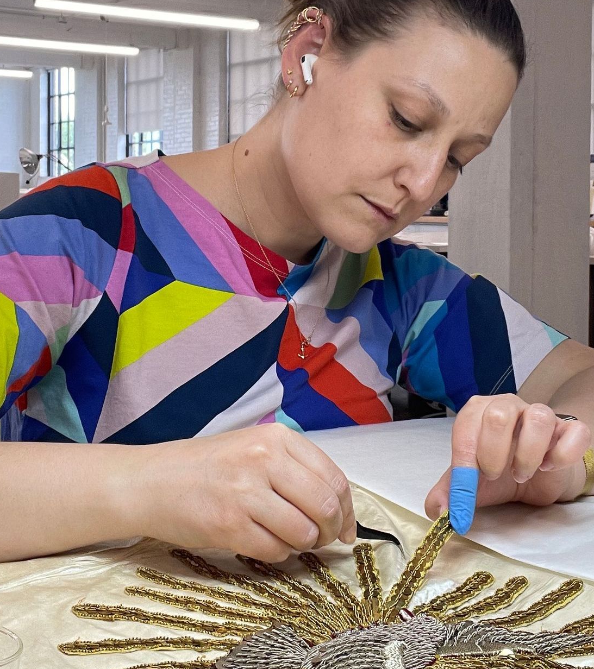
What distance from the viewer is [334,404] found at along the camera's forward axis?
118 centimetres

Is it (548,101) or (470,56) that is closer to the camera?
(470,56)

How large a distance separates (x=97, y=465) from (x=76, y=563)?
70 millimetres

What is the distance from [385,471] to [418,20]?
0.42 metres

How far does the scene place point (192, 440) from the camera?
0.75 metres

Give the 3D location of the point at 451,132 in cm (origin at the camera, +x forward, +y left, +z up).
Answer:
(97, -14, 19)

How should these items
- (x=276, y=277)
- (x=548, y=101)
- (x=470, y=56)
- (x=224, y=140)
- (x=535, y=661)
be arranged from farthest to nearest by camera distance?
(x=224, y=140)
(x=548, y=101)
(x=276, y=277)
(x=470, y=56)
(x=535, y=661)

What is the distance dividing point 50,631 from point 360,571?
227mm

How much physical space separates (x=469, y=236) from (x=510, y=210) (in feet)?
0.44

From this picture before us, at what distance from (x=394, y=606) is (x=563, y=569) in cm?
14

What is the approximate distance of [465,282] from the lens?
1283 millimetres

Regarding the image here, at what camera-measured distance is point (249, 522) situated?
71 centimetres

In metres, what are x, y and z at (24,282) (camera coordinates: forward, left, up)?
(0.92, 0.24, 0.05)

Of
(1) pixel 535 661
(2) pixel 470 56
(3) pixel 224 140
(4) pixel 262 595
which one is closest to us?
(1) pixel 535 661

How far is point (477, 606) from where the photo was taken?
0.70 m

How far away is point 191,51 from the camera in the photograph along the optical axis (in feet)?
46.6

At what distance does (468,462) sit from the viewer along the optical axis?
0.81m

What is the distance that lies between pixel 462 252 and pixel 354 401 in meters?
1.21

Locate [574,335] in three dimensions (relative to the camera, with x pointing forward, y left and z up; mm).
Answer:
(2420, -635, -2)

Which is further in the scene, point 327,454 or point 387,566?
point 327,454

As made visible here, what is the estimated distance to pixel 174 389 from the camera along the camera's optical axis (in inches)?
42.1

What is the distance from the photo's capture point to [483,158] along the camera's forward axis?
224 cm

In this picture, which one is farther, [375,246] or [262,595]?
[375,246]
